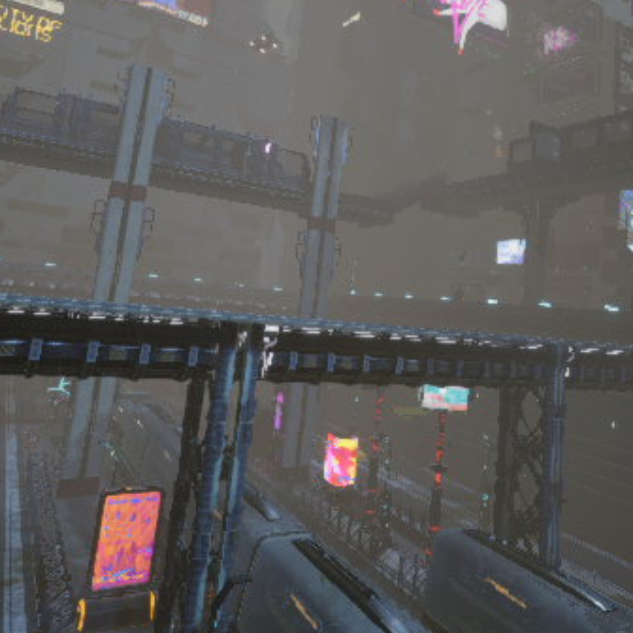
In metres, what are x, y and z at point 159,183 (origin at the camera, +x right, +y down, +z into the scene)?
(-11.28, -10.00, 44.00)

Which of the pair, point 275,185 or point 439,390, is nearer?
point 439,390

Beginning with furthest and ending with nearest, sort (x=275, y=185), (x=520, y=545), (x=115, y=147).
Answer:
(x=275, y=185) > (x=115, y=147) > (x=520, y=545)

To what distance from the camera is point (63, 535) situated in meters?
34.4

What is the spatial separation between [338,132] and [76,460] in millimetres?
28164

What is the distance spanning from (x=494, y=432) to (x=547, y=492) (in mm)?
21684

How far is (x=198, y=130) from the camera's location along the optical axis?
42173 millimetres

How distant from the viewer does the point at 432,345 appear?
71.3 ft

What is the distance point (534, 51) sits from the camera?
63.5 metres

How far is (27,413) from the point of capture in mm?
59889

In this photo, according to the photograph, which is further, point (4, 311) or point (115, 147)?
point (115, 147)

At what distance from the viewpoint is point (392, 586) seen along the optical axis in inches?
1237

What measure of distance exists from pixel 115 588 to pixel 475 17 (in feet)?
215

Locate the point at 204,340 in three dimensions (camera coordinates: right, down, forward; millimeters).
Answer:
(-3167, 477, 18360)

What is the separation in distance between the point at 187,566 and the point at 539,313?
31.6m

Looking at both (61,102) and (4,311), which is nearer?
(4,311)

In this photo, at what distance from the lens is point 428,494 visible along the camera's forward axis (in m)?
45.9

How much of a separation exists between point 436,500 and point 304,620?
15085 millimetres

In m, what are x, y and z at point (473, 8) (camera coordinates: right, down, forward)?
(18.63, -36.56, 64.63)

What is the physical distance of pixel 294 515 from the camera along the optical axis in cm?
4117

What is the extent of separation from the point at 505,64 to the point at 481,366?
2275 inches

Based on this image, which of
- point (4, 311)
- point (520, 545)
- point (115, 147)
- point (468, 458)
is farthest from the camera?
point (468, 458)

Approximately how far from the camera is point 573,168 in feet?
132
